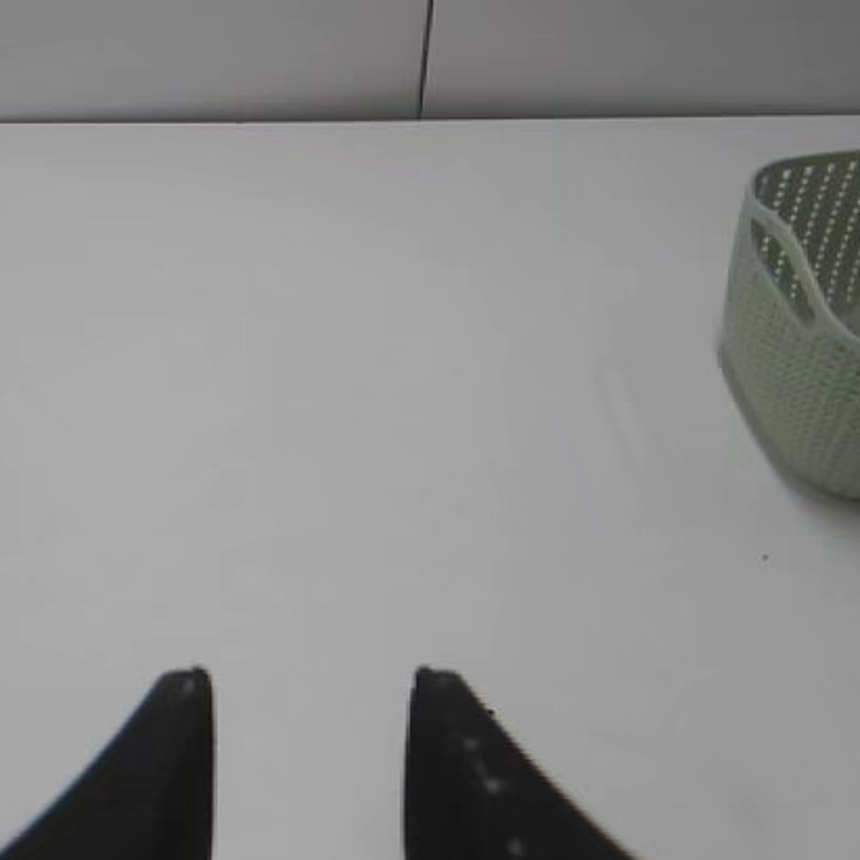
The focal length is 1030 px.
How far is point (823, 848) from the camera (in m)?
0.330
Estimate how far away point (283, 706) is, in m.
0.366
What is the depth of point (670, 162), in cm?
59.9
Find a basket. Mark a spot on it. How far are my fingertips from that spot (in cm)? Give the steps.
Where the fingertips would meet: at (310, 771), depth ≈ 12.0 cm
Basket: at (833, 356), depth ≈ 37.4 cm
Forward = object depth - fingertip depth = 37.4 - 12.0 = 25.4 cm
Right of the fingertips ≈ 19.5 cm
Down from the fingertips ≈ -7.5 cm
Distance = sqrt(forward^2 + right^2 + down^2) = sqrt(25.4^2 + 19.5^2 + (-7.5)^2) = 32.9 cm
